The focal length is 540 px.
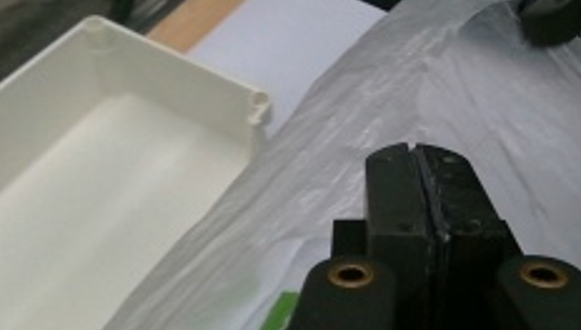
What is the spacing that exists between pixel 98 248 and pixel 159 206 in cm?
5.9

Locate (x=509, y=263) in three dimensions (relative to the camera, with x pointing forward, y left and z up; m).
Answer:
(0.073, -0.031, -0.014)

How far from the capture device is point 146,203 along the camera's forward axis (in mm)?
489

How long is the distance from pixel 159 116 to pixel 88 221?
0.124 metres

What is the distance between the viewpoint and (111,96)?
1.829 feet

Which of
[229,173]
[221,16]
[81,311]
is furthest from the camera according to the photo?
[221,16]

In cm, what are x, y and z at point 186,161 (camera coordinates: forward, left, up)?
(51.5, 9.4, 0.3)

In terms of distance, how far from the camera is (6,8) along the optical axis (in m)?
1.699

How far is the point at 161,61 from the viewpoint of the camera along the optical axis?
49.8 centimetres

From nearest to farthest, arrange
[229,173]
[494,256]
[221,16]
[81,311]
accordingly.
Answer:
1. [494,256]
2. [81,311]
3. [229,173]
4. [221,16]

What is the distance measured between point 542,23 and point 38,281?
41.7cm

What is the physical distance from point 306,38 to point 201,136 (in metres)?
0.176

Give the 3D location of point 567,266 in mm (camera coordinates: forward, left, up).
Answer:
(71, -39, -14)

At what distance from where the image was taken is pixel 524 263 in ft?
0.237

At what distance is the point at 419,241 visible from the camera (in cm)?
7.8

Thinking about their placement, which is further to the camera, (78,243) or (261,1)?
(261,1)

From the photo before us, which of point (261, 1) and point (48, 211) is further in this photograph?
point (261, 1)

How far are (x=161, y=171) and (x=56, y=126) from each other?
0.105m

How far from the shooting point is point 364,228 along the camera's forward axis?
0.093 m

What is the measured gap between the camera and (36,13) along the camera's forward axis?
169.2 cm

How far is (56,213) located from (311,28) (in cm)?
33.0

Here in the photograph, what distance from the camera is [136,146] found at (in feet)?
1.723

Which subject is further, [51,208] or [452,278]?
[51,208]
